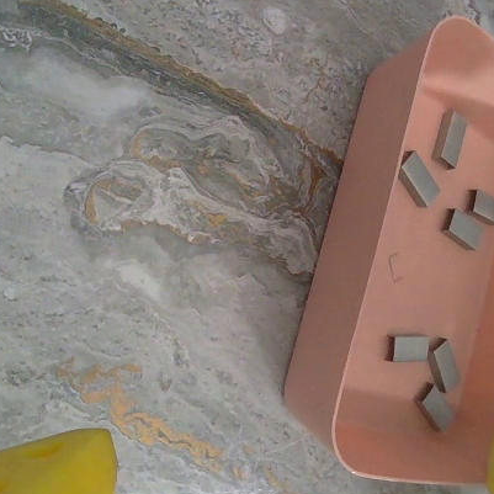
Q: Is the pink tray at (x=350, y=287)'s pixel x-coordinate less than half the image width?
A: No
Q: If the gripper moved a little to the right in this view, would it get closer to the staples?
A: Yes
Q: If one sentence says the pink tray at (x=350, y=287) is not left of centre and another says the pink tray at (x=350, y=287) is not right of centre, which sentence is correct, the second or the first?
A: The first
